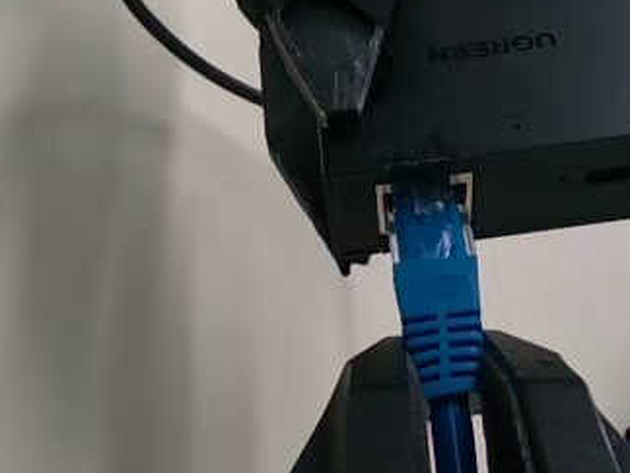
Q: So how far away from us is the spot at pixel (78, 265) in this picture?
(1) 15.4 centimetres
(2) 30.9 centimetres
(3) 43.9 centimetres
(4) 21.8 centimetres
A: (4)
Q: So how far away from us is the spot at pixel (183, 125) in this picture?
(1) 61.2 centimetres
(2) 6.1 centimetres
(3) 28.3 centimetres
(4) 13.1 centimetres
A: (3)
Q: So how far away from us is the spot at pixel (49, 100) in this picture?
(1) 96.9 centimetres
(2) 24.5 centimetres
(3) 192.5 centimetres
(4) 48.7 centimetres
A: (2)
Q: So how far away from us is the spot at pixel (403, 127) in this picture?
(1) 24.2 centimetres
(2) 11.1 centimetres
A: (2)
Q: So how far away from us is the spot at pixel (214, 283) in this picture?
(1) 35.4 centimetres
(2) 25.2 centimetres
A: (2)
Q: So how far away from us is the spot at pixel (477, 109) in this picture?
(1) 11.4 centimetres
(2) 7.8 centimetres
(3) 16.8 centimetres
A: (1)
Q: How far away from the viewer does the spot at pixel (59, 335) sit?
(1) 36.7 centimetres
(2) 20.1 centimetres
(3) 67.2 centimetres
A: (2)
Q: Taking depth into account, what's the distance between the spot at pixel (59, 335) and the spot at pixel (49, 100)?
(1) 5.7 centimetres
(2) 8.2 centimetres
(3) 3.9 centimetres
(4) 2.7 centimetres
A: (2)
